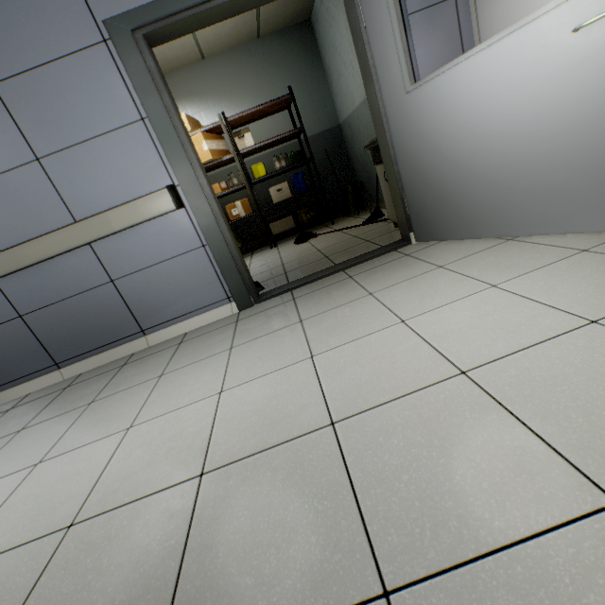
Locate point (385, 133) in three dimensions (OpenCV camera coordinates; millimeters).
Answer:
(664, -1354, 2428)

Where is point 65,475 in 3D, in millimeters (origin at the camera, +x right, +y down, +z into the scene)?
(-1074, 783, 1372)

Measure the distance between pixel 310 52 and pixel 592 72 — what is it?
534 cm

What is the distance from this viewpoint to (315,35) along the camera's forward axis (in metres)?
5.26

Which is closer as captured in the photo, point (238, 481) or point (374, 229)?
point (238, 481)

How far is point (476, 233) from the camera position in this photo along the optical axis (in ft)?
7.06

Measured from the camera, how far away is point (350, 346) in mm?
1513

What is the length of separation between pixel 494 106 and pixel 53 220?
123 inches

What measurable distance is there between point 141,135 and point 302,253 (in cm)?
229

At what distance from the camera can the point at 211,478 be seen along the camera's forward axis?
1046 millimetres

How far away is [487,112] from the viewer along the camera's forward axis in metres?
1.76

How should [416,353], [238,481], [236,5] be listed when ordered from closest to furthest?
[238,481] < [416,353] < [236,5]

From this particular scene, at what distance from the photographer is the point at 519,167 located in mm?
1764

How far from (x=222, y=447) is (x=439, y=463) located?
2.54 feet

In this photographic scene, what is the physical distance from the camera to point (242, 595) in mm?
695

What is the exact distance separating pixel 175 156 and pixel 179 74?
424 centimetres

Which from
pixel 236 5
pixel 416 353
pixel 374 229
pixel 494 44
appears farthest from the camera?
pixel 374 229

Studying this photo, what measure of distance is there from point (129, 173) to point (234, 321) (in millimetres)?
1384

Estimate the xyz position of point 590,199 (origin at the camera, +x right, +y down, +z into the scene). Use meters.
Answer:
(1.50, -0.54, 1.58)

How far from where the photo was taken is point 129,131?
2.21 meters

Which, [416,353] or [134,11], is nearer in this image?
[416,353]

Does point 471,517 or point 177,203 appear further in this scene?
point 177,203

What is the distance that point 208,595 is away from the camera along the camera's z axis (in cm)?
72
